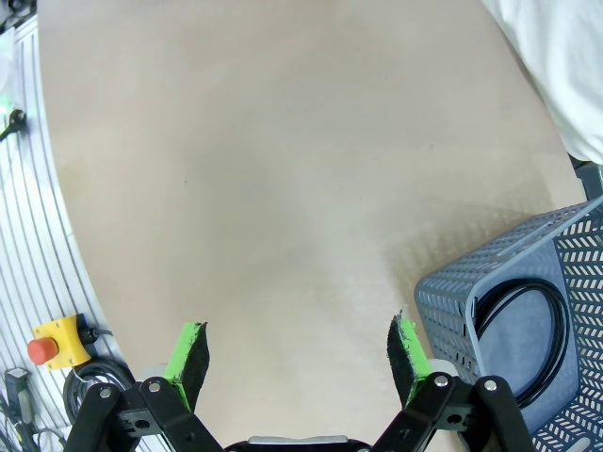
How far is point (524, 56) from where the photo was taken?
341 mm

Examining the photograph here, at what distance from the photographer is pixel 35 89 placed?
456 millimetres

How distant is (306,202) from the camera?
332mm

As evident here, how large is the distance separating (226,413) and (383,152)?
0.319 meters

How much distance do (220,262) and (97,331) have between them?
0.281m

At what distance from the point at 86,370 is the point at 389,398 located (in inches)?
17.12

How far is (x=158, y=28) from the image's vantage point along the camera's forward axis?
0.331 meters

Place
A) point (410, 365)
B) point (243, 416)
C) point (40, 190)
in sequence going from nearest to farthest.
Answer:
point (410, 365)
point (243, 416)
point (40, 190)

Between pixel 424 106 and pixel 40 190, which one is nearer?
pixel 424 106

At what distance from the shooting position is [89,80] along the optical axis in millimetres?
325

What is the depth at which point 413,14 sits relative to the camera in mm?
347

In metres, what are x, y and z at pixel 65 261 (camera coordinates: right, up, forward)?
(-0.378, -0.044, 0.453)

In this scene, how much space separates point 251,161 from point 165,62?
0.523 ft

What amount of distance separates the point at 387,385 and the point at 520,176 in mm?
285

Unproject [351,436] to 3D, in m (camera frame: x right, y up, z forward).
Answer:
(0.055, -0.222, 0.324)

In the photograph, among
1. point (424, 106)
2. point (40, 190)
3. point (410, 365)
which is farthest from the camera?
point (40, 190)

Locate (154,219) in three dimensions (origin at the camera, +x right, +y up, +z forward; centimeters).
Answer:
(-14.8, 1.4, 32.3)

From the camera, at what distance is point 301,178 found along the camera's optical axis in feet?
1.090

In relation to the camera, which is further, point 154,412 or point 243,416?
point 243,416

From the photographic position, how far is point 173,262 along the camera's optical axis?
32.3 cm

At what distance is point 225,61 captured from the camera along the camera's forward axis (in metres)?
0.333

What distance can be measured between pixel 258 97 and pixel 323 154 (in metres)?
0.091
